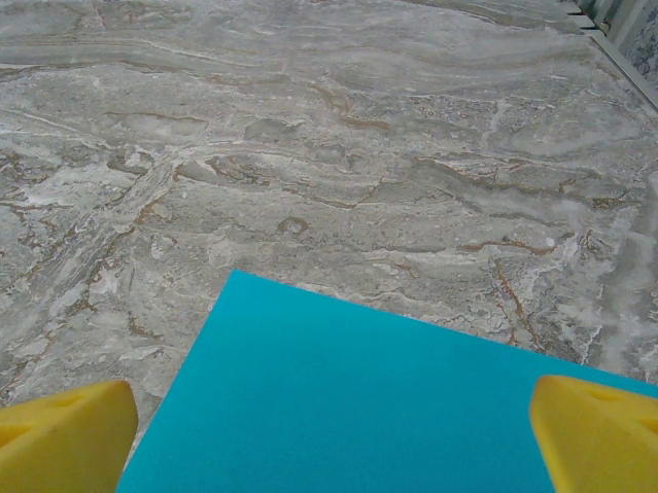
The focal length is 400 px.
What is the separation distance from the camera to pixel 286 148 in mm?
232

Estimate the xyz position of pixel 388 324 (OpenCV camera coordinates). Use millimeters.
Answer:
(24, 32, 164)

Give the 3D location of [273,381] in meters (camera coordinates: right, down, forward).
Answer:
(-0.021, 0.050, 0.149)

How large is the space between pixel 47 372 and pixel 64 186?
0.106 m

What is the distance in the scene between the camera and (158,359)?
15.6 cm

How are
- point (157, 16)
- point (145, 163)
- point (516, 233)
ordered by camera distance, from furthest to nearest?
point (157, 16) → point (145, 163) → point (516, 233)

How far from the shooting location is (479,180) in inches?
8.59

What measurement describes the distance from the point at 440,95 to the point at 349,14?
0.431 feet

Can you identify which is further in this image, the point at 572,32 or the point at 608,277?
the point at 572,32

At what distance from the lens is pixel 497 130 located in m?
0.246

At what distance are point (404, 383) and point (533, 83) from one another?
23.8cm

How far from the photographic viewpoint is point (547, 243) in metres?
0.192

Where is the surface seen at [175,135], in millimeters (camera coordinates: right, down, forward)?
(-92, -66, 239)

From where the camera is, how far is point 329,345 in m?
0.159

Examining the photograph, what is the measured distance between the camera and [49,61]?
0.953ft

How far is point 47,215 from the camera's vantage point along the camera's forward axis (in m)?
0.201

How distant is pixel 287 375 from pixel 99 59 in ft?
0.915

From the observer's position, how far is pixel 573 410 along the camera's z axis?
7.9 cm

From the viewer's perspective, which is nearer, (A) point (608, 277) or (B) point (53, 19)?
(A) point (608, 277)

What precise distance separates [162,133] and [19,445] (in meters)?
0.209

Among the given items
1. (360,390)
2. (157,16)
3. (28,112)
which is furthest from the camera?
(157,16)

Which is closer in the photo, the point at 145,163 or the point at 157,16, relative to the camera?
the point at 145,163

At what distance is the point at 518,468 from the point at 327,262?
0.346 feet
